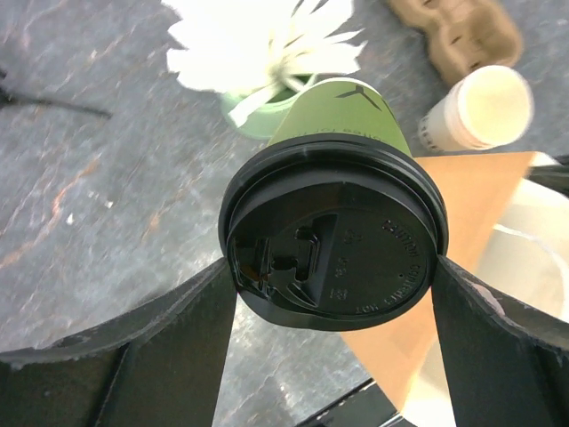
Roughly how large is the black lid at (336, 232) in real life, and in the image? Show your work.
True span ≈ 8.1 cm
Edge pixels: (220, 232), (446, 232)
Apparent span = 446 − 220 = 226 px
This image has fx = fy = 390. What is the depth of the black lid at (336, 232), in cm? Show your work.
Depth = focal length × true span ÷ apparent span = 390 × 8.1 ÷ 226 = 14.0 cm
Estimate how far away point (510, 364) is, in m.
0.079
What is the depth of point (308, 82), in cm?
38.3
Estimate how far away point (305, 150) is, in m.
0.123
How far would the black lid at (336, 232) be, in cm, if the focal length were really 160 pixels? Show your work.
Depth = focal length × true span ÷ apparent span = 160 × 8.1 ÷ 226 = 5.7 cm
